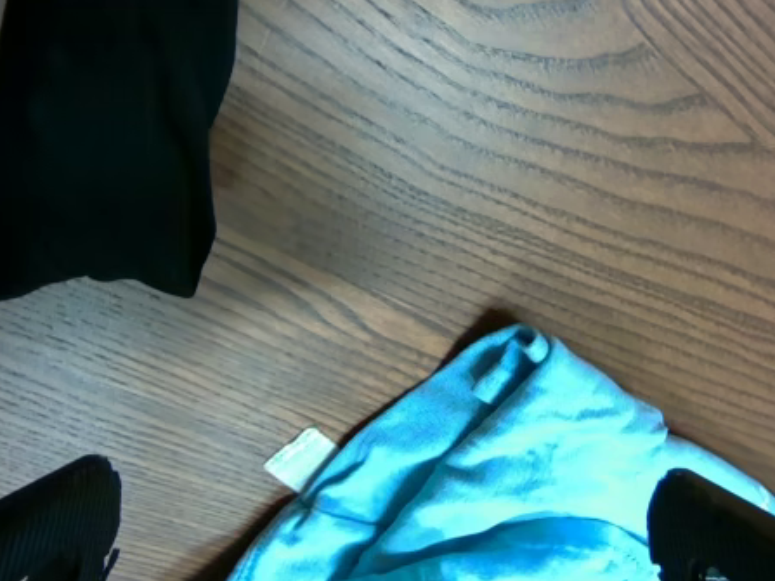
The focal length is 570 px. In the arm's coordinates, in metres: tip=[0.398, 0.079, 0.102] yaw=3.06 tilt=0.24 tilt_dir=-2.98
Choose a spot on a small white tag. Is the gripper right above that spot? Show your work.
Small white tag: at (304, 455)
Where the gripper would land: (312, 265)
Error right in the picture ≈ -0.006 m
Error up in the picture ≈ -0.081 m
Picture right, in the arm's axes = (cos(yaw), sin(yaw)) = (cos(3.06), sin(3.06)) = (-0.997, 0.082)
Picture up, in the arm's axes = (-sin(yaw), cos(yaw)) = (-0.082, -0.997)
Move = error right × picture right + error up × picture up = -0.006 × (-0.997, 0.082) + (-0.081) × (-0.082, -0.997) = (0.013, 0.080) m
New position = tip + move = (0.398, 0.079) + (0.013, 0.080) = (0.411, 0.159) m
Length of the move = √(0.013² + 0.080²) = 0.081 m
Lined up (within 0.02 m)? 0.081 ≥ 0.02, so no
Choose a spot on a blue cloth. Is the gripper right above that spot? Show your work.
Blue cloth: at (477, 502)
Where the gripper would land: (312, 265)
Error right in the picture ≈ 0.057 m
Error up in the picture ≈ -0.091 m
Picture right, in the arm's axes = (cos(yaw), sin(yaw)) = (cos(3.06), sin(3.06)) = (-0.997, 0.082)
Picture up, in the arm's axes = (-sin(yaw), cos(yaw)) = (-0.082, -0.997)
Move = error right × picture right + error up × picture up = 0.057 × (-0.997, 0.082) + (-0.091) × (-0.082, -0.997) = (-0.049, 0.095) m
New position = tip + move = (0.398, 0.079) + (-0.049, 0.095) = (0.349, 0.174) m
Length of the move = √((-0.049)² + 0.095²) = 0.107 m
Lined up (within 0.02 m)? 0.107 ≥ 0.02, so no
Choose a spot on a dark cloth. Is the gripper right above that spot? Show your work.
Dark cloth: at (115, 42)
Where the gripper would land: (312, 265)
Error right in the picture ≈ -0.040 m
Error up in the picture ≈ 0.069 m
Picture right, in the arm's axes = (cos(yaw), sin(yaw)) = (cos(3.06), sin(3.06)) = (-0.997, 0.082)
Picture up, in the arm's axes = (-sin(yaw), cos(yaw)) = (-0.082, -0.997)
Move = error right × picture right + error up × picture up = -0.040 × (-0.997, 0.082) + 0.069 × (-0.082, -0.997) = (0.034, -0.072) m
New position = tip + move = (0.398, 0.079) + (0.034, -0.072) = (0.432, 0.007) m
Length of the move = √(0.034² + (-0.072)²) = 0.080 m
Lined up (within 0.02 m)? 0.080 ≥ 0.02, so no
